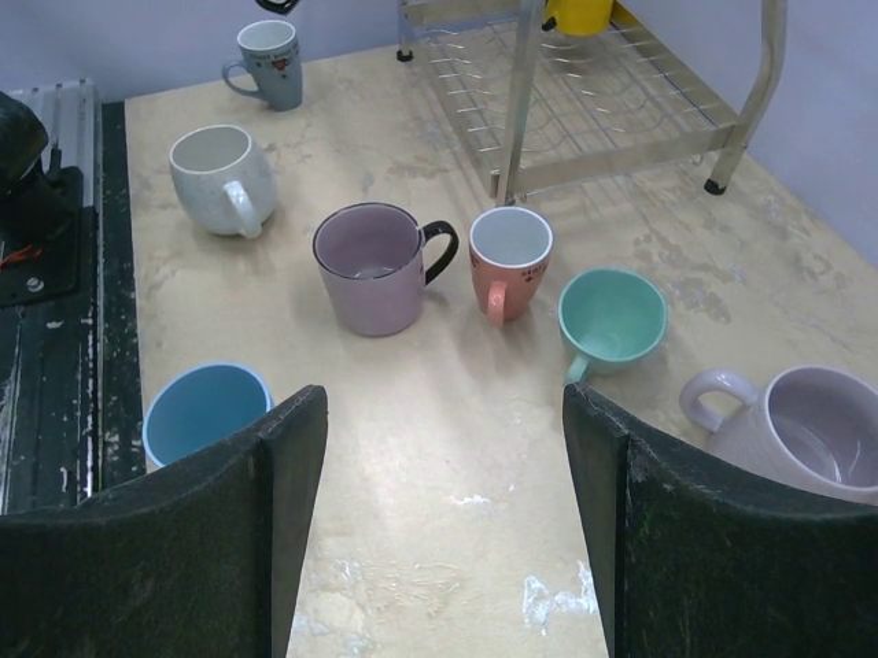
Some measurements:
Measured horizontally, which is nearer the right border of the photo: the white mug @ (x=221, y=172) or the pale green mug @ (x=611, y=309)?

the pale green mug

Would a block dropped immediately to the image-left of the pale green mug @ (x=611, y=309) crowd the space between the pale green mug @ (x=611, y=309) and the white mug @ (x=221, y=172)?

yes

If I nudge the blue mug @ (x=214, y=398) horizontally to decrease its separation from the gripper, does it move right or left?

right

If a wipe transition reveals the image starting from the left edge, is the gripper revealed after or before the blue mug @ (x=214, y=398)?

after

